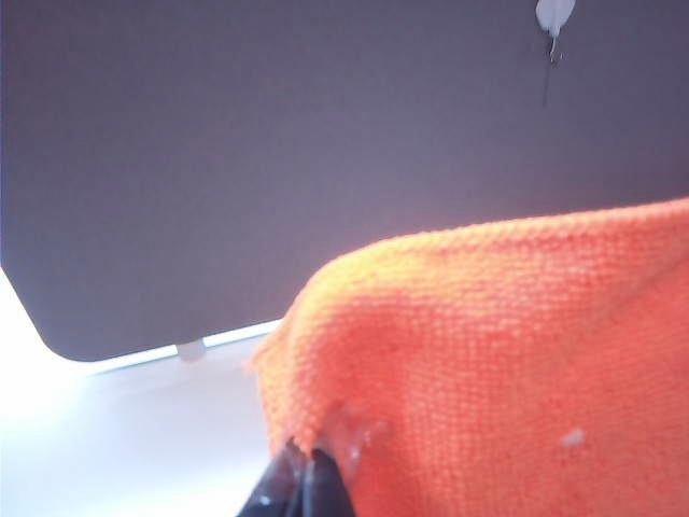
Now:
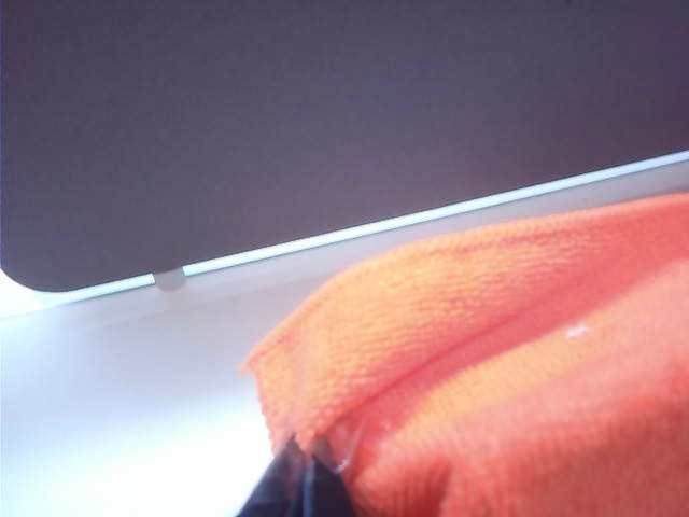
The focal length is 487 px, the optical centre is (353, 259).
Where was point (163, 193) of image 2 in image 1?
[192, 271]
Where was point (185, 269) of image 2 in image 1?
[205, 341]
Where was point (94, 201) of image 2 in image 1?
[133, 279]
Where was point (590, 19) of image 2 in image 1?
[558, 125]
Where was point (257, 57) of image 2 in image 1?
[278, 159]
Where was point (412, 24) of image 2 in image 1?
[406, 132]
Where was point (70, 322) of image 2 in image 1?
[99, 390]
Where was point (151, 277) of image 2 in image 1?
[174, 348]
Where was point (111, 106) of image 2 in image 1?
[156, 199]
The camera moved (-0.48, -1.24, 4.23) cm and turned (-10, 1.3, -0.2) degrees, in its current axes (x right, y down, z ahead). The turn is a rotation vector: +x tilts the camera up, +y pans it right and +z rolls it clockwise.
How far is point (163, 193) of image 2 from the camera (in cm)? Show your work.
In image 1: (192, 271)
Lens distortion: small
Without the rotation = (192, 271) rotated by (10, -1.3, 0.2) degrees = (178, 185)
Parallax in x = 178 - 163 = 15 px
Pixels from centre = 178 - 353 = -175 px
Depth = (focal length * move right - pixels from centre * move ahead) / parallax = (487 * (-0.48) - (-175) * 4.23) / 15 = (-233.76 - (-740.25)) / 15 = 506.49 / 15 = 33.8 cm
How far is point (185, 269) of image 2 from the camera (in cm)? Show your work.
In image 1: (205, 341)
Lens distortion: small
Without the rotation = (205, 341) rotated by (10, -1.3, 0.2) degrees = (195, 255)
Parallax in y = 255 - 269 = -14 px
Pixels from centre = 255 - 259 = -4 px
Depth = (focal length * move down - pixels from centre * move ahead) / parallax = (487 * (-1.24) - (-4) * 4.23) / (-14) = (-603.88 - (-16.92)) / (-14) = -586.96 / (-14) = 41.9 cm
